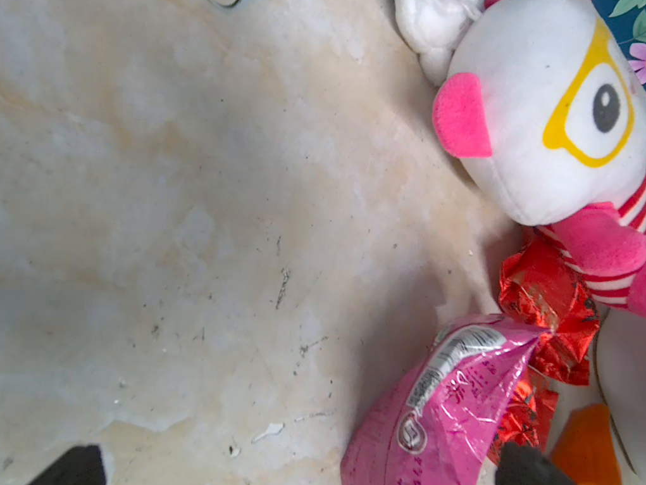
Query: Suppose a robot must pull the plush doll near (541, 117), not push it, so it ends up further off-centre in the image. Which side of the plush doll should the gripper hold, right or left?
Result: right
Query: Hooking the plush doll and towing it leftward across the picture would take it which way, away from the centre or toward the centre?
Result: toward the centre
